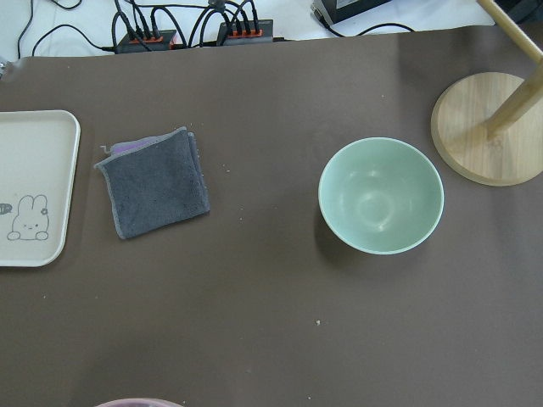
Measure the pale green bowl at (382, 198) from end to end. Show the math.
Actual size: about 13.4 cm
Edge pixels: (318, 195), (443, 195)
Size in pixels = 443 - 318 = 125 px
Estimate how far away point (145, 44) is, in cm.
65.6
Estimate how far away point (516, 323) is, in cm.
43.6
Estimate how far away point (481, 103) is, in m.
0.491
